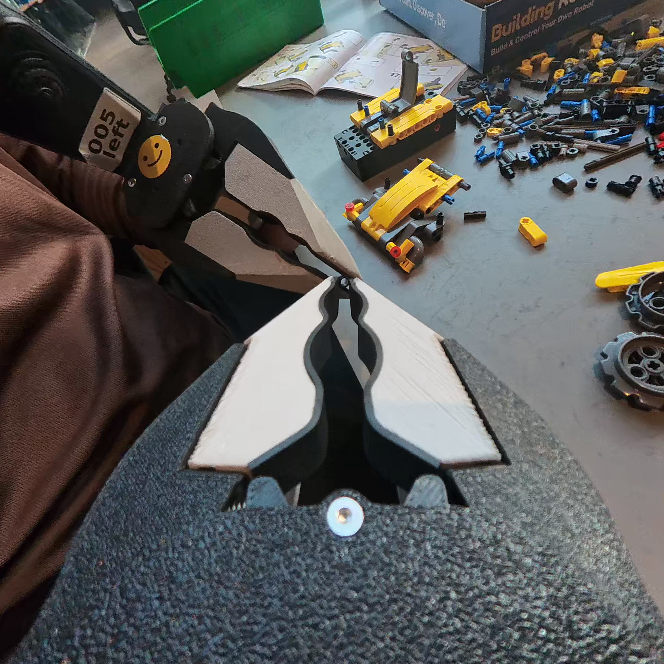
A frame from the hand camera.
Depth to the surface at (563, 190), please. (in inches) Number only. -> 8.7
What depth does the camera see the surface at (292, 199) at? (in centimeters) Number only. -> 15.9
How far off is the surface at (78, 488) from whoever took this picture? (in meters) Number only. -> 0.215
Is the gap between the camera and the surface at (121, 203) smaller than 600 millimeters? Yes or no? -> Yes
